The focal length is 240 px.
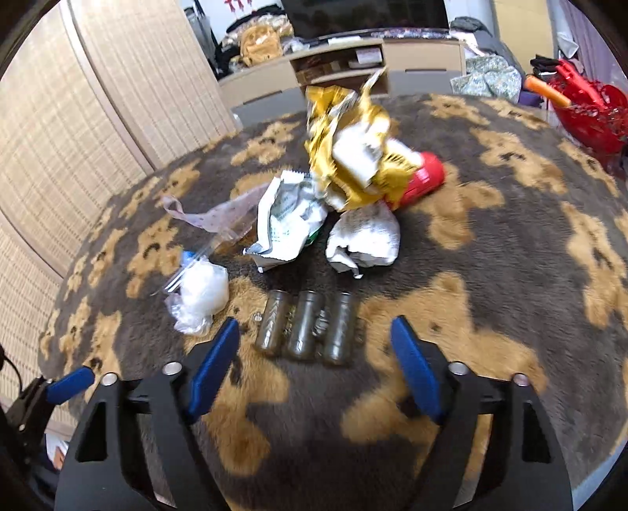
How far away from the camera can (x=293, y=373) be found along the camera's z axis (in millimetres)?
129

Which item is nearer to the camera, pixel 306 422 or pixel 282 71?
pixel 306 422

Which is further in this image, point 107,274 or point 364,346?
point 107,274

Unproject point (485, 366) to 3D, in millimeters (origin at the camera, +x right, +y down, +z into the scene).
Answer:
(94, 59, 97)

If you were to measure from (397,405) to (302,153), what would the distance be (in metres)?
0.27

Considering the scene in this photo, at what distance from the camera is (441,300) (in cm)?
12.8

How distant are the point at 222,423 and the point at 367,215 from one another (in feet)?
0.52

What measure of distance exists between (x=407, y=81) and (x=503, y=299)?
55.96 inches

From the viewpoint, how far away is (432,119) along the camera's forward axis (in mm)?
259

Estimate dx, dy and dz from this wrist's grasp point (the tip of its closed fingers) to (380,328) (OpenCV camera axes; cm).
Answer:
(3.8, 0.3, 0.2)

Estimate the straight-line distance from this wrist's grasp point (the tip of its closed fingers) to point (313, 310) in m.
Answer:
0.01

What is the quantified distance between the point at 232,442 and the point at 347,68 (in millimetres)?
1613

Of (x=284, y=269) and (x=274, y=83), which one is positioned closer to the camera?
(x=284, y=269)

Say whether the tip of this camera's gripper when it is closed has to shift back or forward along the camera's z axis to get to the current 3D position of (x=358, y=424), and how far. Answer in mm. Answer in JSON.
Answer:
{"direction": "back", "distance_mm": 27}

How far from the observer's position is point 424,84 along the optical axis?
100.3 cm

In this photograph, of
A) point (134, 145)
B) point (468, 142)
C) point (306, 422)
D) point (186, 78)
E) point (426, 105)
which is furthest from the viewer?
point (186, 78)

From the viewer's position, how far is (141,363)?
15.8cm

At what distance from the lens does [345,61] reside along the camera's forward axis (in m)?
1.07

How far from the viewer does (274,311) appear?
0.14 meters

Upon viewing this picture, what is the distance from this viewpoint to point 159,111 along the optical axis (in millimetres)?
567

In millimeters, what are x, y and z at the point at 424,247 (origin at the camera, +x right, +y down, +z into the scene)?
(76, -8, 154)

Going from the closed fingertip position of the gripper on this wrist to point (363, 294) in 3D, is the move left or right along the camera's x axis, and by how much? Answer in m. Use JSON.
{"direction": "right", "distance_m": 0.030}

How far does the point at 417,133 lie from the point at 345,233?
0.20 meters

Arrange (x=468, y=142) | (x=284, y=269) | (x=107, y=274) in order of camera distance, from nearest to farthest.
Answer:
(x=284, y=269), (x=468, y=142), (x=107, y=274)

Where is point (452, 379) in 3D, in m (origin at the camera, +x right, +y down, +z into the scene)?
(0.047, 0.041, 0.064)

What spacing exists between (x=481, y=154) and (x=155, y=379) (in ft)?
1.02

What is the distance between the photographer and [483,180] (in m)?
0.17
